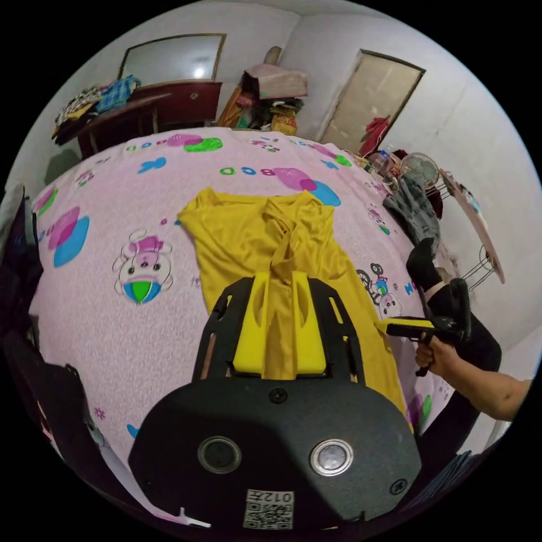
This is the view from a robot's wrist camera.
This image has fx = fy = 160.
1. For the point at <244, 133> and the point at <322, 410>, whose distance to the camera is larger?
the point at <244, 133>
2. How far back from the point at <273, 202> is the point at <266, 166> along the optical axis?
approximately 117 mm
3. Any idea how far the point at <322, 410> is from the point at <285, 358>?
approximately 178 mm
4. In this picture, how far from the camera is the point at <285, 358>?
approximately 205 mm
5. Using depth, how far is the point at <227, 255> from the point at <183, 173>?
approximately 277 mm
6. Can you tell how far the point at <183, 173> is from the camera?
approximately 307 mm
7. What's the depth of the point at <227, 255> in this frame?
approximately 239 mm
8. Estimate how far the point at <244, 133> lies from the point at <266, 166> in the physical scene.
approximately 301 mm
